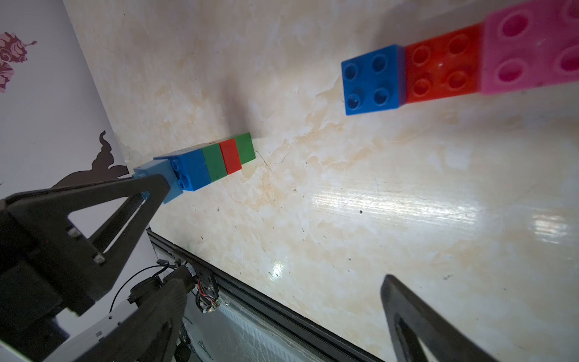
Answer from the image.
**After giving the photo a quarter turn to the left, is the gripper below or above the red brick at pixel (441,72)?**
below

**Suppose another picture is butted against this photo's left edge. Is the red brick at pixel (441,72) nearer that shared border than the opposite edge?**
no

